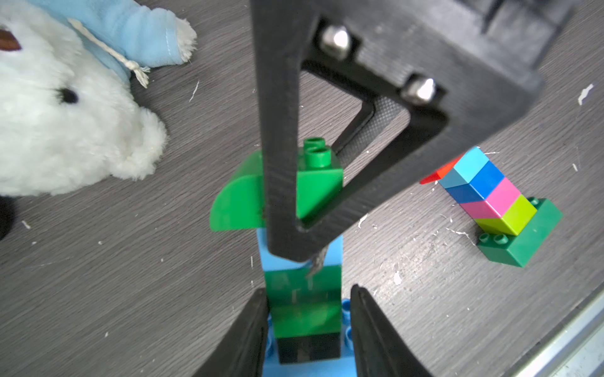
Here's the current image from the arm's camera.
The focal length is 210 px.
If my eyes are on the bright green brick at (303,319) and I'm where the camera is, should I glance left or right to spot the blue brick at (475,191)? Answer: Right.
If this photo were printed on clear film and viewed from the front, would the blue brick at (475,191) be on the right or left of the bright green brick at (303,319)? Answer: Right.
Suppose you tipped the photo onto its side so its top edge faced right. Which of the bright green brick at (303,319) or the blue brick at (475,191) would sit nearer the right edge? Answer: The blue brick.
